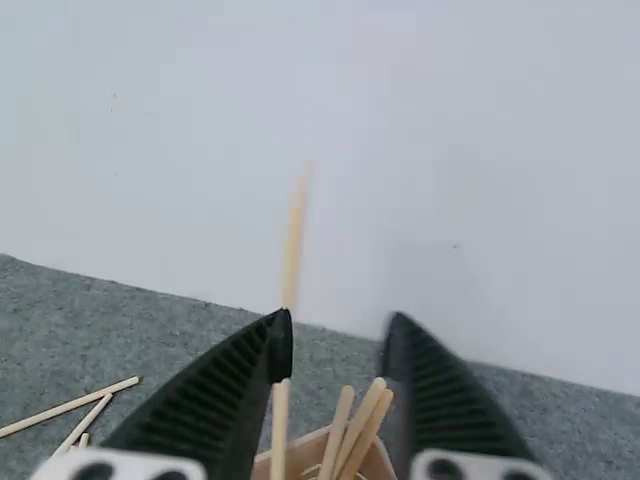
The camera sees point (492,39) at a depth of 24.7 cm.
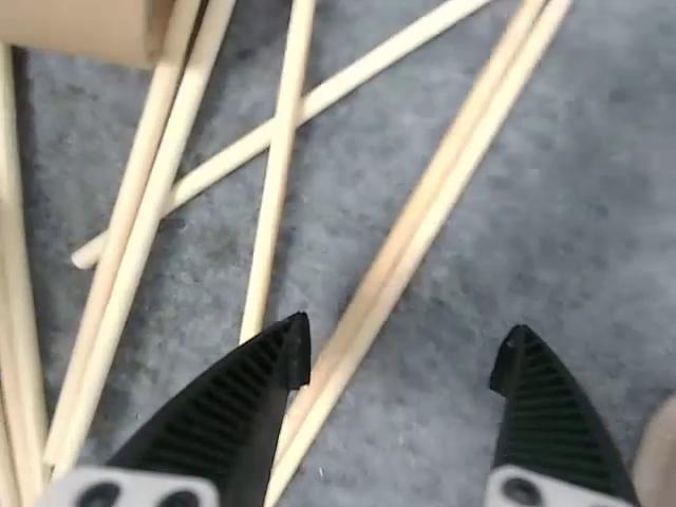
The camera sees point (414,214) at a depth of 13.0 cm.
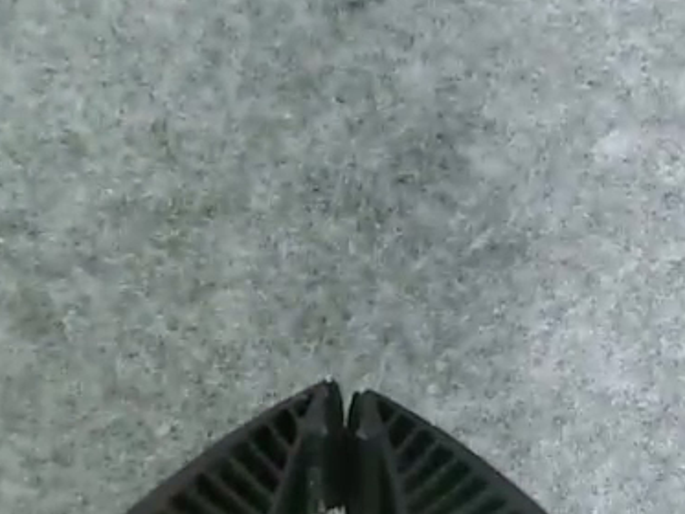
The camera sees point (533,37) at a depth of 18.6 cm.
